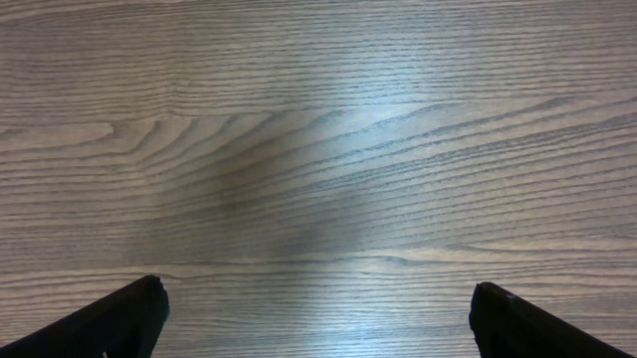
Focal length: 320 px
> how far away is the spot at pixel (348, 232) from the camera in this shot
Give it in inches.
about 10.8 inches
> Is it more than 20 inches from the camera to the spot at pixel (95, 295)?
no
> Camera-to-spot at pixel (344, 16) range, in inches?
about 9.9 inches
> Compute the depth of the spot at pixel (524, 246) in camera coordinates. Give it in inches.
about 10.9 inches
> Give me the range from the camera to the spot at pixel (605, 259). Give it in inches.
about 11.0 inches
